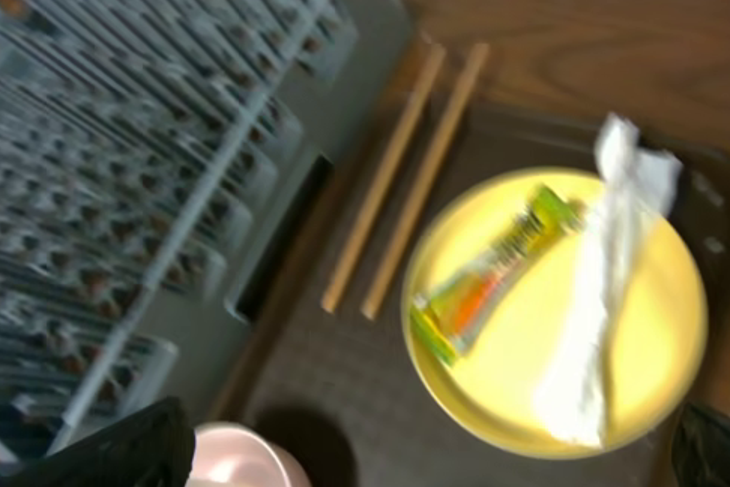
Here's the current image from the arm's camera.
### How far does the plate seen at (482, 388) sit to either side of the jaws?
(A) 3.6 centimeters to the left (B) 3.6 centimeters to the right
B

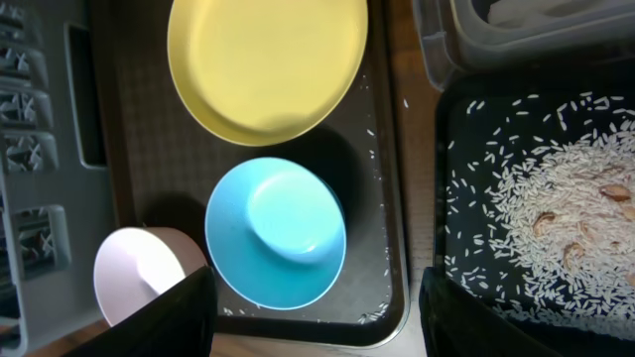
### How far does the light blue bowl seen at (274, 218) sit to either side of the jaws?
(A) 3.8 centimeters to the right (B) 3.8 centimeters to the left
B

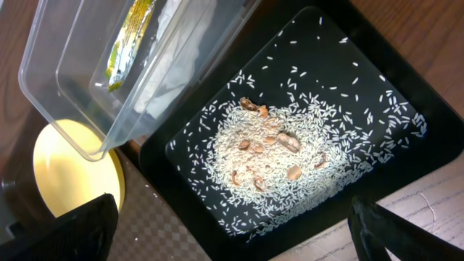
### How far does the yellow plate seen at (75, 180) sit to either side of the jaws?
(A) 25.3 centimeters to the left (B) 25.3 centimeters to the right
A

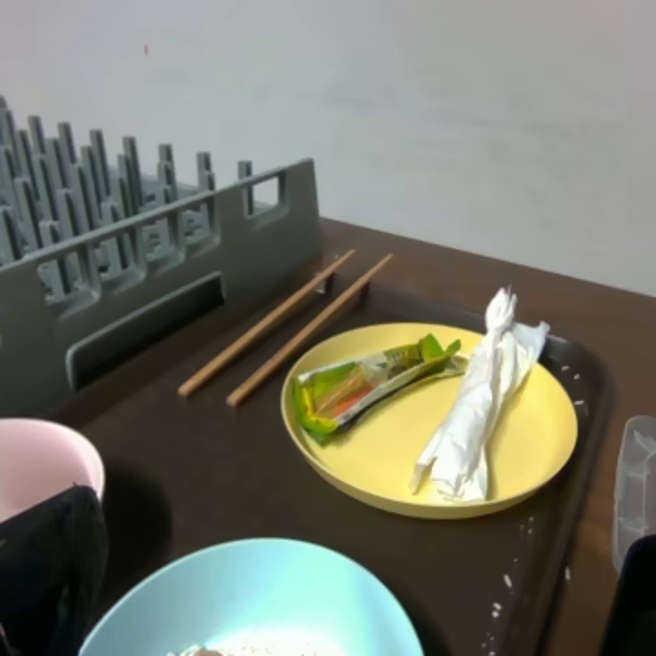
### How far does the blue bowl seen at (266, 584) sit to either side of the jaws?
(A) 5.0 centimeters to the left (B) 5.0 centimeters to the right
A

